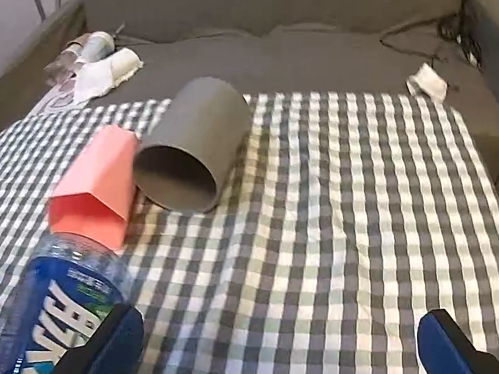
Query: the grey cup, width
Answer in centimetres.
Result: It's about 6.5 cm across.
